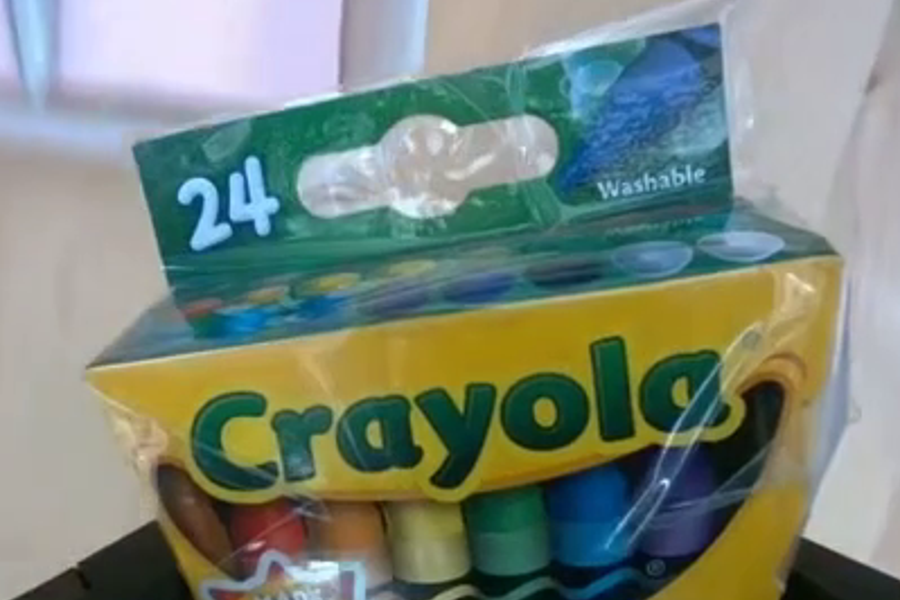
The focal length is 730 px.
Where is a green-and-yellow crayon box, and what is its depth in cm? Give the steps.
Position in the image: (470, 391)
Edges: (111, 411), (837, 411)
Span in pixels = 837 - 111 = 726 px
Real span ≈ 7.2 cm
Distance from the camera = focal length * real span / span in pixels = 730 * 7.2 / 726 = 7.2 cm
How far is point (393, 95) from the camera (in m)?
0.09
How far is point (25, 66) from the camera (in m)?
0.16
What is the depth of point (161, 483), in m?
0.08
